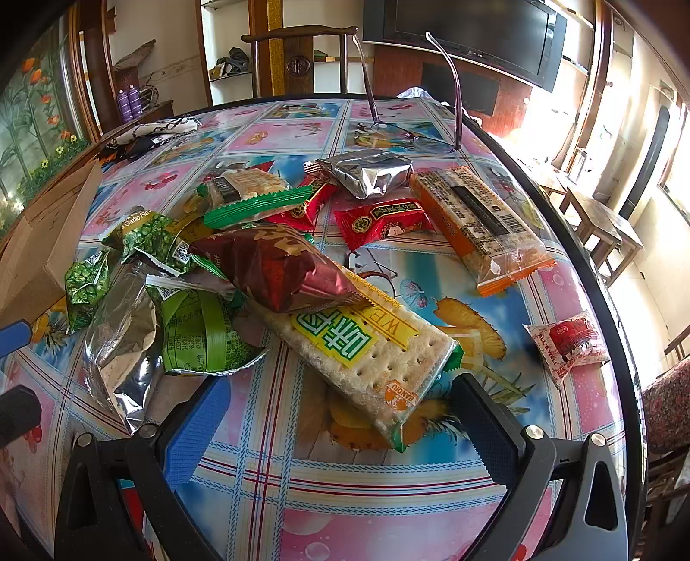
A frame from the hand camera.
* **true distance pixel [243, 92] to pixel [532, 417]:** 1709 millimetres
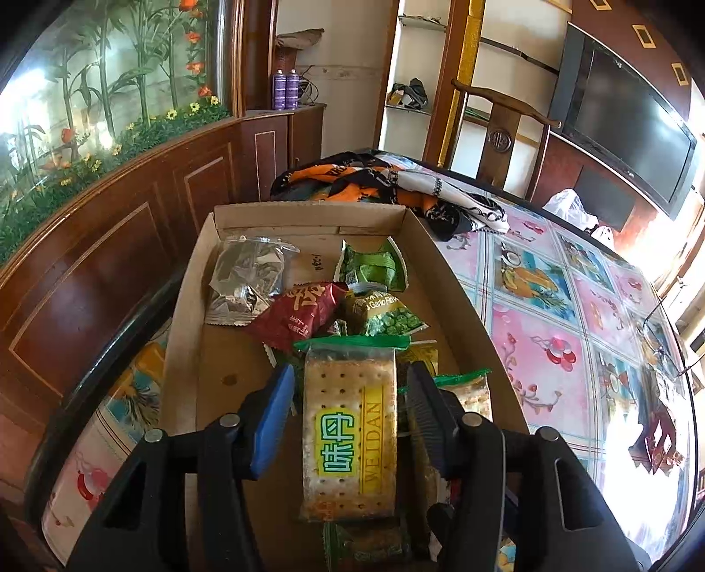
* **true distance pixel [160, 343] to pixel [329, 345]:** 156 millimetres
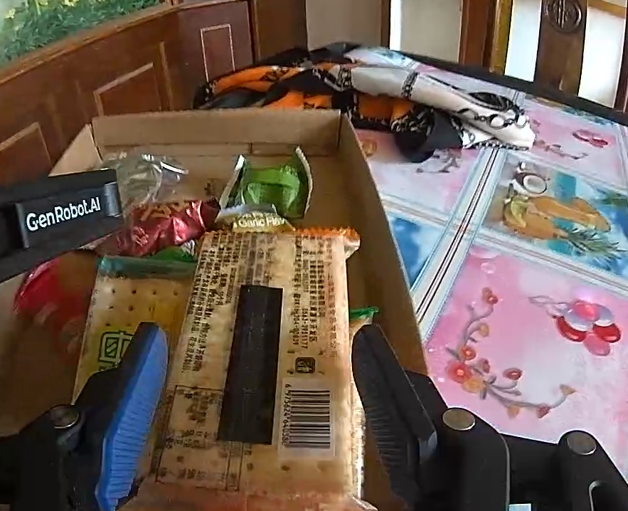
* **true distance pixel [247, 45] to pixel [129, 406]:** 1451 millimetres
